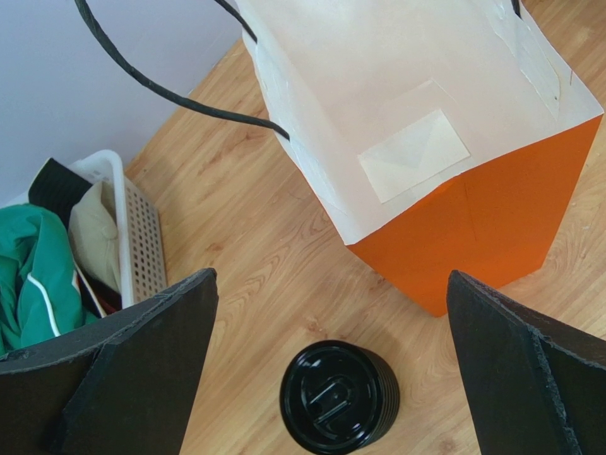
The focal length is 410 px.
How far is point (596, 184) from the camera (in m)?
0.386
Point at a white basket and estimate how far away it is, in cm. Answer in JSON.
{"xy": [143, 280], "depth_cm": 47.5}
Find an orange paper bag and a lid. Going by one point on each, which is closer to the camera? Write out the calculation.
Orange paper bag: pixel (438, 112), depth ≈ 46.6 cm
Lid: pixel (331, 397), depth ≈ 35.0 cm
Comparison: 35.0 < 46.6
Answer: lid
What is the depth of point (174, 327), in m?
0.108
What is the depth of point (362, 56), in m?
0.362
